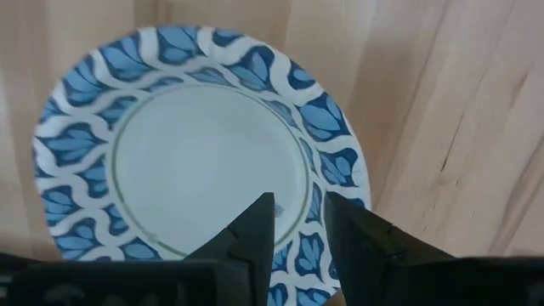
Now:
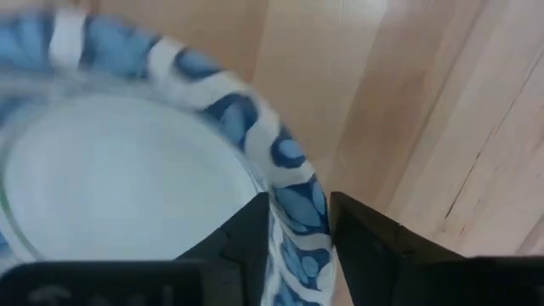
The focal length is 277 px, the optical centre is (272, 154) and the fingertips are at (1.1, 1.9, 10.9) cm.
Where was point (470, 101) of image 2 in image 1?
[450, 71]
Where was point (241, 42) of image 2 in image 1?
[273, 28]
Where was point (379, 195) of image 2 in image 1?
[385, 150]
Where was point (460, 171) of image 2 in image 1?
[449, 129]
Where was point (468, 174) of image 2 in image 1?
[456, 132]
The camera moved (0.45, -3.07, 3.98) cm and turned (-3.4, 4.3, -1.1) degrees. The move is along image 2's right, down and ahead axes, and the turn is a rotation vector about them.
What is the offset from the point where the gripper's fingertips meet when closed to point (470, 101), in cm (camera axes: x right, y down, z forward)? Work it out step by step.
In image 1: (450, 71)
Lens distortion: small
Without the rotation = (450, 71) rotated by (3.4, -4.3, 1.1) degrees = (427, 60)
Shift in x = 427 - 470 = -43 px
Pixels from centre = 427 - 272 = 155 px
Depth = (focal length × move right - pixels from centre × move ahead) / shift = (277 × 0.45 - 155 × 3.98) / (-43) = (124.65 - 616.9) / (-43) = -492.25 / (-43) = 11.4 cm
Right of the camera ≈ 8.3 cm
Down from the camera ≈ -2.2 cm
From the fingertips = (right, down, depth) - fingertips = (8.3, -2.2, 11.4) - (1.1, 1.9, 10.9) = (7.2, -4.1, 0.5) cm
Between the fingers? no
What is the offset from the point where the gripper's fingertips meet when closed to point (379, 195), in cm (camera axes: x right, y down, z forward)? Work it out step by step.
In image 1: (385, 150)
Lens distortion: small
Without the rotation = (385, 150) rotated by (3.4, -4.3, 1.1) degrees = (362, 136)
Shift in y = 136 - 195 = -59 px
Pixels from centre = 136 - 154 = -18 px
Depth = (focal length × move down - pixels from centre × move ahead) / shift = (277 × (-3.07) - (-18) × 3.98) / (-59) = (-850.39 - (-71.64)) / (-59) = -778.75 / (-59) = 13.2 cm
Right of the camera = (x - centre x) × depth / focal length = (379 - 272) × 13.2 / 277 = 5.1 cm
Down from the camera = (y - centre y) × depth / focal length = (195 - 154) × 13.2 / 277 = 2.0 cm
From the fingertips = (right, down, depth) - fingertips = (5.1, 2.0, 13.2) - (1.1, 1.9, 10.9) = (4.0, 0.1, 2.3) cm
Between the fingers? no
